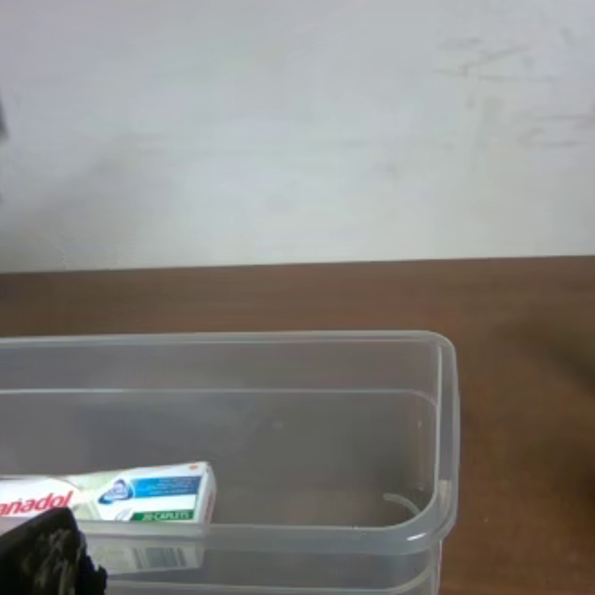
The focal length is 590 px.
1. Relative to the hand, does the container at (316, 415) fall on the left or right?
Left.
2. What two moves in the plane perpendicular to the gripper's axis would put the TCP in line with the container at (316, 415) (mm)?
It's 28 mm left and 107 mm down in the gripper's frame.
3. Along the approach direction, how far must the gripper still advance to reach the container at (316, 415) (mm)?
199 mm ahead.
